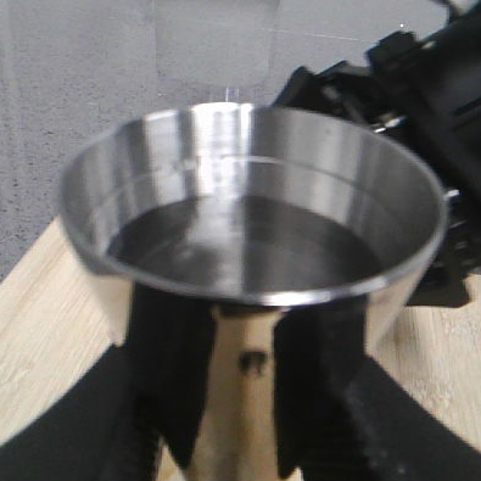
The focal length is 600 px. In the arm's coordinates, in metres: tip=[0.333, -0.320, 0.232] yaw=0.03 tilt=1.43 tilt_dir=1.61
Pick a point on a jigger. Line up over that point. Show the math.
Jigger: at (268, 236)
Going straight down, the gripper lands at: (233, 341)
Gap right in the picture ≈ 0.005 m
Gap up in the picture ≈ -0.007 m, ignoring height (the point only appears above the landing spot because of the viewpoint)
Picture right, in the arm's axes = (cos(yaw), sin(yaw)) = (cos(0.03), sin(0.03)) = (1.000, 0.030)
Picture up, in the arm's axes = (-sin(yaw), cos(yaw)) = (-0.030, 1.000)
Move = gap right × picture right + gap up × picture up = 0.005 × (1.000, 0.030) + (-0.007) × (-0.030, 1.000) = (0.005, -0.007) m
New position = tip + move = (0.333, -0.320) + (0.005, -0.007) = (0.338, -0.327) m
Distance to move = √(0.005² + (-0.007)²) = 0.009 m
Already lined up (within 0.02 m)? 0.009 < 0.02, so yes
